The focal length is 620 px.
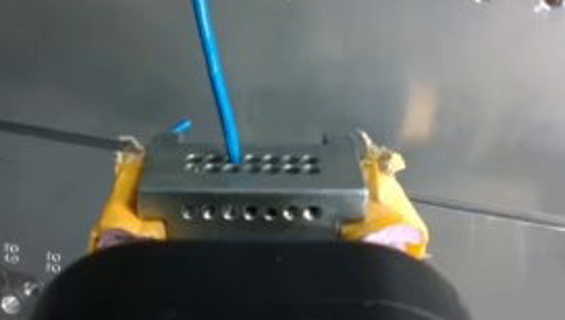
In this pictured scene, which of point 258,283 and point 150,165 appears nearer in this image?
point 258,283

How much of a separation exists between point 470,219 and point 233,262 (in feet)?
0.48

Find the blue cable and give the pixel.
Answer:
(200, 9)

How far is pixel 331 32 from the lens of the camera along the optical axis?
211 mm

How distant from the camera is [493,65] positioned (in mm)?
202

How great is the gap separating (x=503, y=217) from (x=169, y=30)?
133mm

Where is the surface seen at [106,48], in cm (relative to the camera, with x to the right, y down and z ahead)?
(-6.6, -4.2, 23.1)

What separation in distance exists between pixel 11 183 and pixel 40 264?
0.119 feet

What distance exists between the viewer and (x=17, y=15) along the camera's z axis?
23.7 cm

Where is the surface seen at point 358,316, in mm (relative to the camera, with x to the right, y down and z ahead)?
(9, 19, 78)

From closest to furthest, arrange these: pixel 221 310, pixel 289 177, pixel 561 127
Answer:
pixel 221 310, pixel 289 177, pixel 561 127

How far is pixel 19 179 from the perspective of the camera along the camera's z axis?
0.25 m

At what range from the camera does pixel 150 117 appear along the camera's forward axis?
23.4 centimetres

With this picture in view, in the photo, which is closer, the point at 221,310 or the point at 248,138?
the point at 221,310

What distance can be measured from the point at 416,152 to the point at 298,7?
2.50 inches

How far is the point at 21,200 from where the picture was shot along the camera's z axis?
256mm

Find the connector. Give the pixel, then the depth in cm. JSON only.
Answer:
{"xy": [248, 179], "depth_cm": 12.0}

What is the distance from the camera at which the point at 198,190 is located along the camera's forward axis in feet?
0.39

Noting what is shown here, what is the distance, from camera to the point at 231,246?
0.292ft
